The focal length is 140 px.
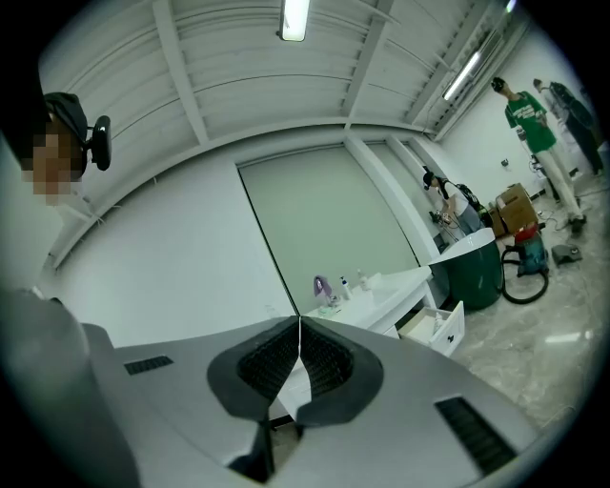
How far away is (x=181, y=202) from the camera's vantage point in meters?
1.16

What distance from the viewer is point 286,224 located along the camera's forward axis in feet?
4.54

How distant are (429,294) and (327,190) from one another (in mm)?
1387

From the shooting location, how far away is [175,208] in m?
1.13

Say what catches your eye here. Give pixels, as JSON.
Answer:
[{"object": "open drawer", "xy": [448, 328]}]

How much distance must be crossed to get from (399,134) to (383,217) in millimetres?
2059

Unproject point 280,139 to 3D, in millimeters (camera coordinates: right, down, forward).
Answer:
(-244, -1298, 1496)

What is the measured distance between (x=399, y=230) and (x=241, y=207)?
1.81 m

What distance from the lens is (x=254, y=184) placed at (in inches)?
57.74

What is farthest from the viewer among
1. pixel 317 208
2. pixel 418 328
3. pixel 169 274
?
pixel 317 208

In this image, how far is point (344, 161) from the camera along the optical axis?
1771 mm

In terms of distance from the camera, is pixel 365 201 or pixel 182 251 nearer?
pixel 182 251

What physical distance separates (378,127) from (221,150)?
2.59 metres

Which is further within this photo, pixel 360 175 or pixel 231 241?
pixel 360 175

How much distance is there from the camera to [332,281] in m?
1.29

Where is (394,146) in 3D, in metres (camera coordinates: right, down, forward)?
(1.664, -1.799, 1.996)

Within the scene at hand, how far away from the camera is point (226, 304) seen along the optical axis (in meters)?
0.97

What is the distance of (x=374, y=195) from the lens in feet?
5.47
